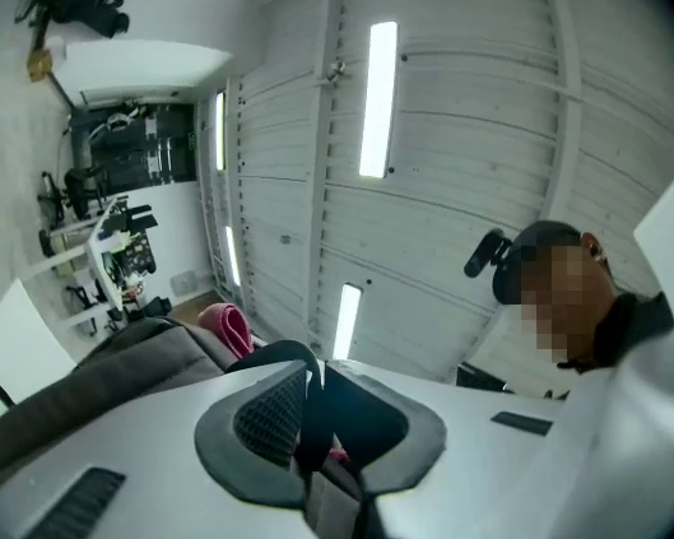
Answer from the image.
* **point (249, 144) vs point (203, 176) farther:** point (203, 176)
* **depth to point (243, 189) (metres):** 3.16
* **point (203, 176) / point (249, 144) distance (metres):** 1.74
